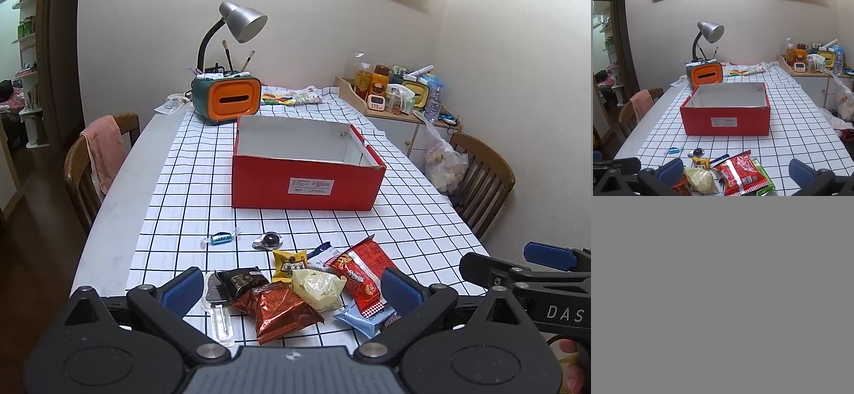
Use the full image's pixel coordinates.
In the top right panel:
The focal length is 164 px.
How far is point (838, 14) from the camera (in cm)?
100.5
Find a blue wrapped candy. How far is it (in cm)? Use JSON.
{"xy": [673, 149], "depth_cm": 47.7}
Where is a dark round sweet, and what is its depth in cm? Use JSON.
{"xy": [697, 153], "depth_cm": 46.8}
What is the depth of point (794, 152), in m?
0.451
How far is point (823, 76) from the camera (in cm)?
99.6
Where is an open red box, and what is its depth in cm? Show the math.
Position in the image: (726, 121)
Edge pixels: (680, 109), (770, 109)
Size in the image = 770 - 680 = 90 px
Physical size ≈ 27.8 cm
Distance = focal length × physical size / size in the image = 164 × 27.8 / 90 = 50.7 cm
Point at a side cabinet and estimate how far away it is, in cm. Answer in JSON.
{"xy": [817, 75], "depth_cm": 99.5}
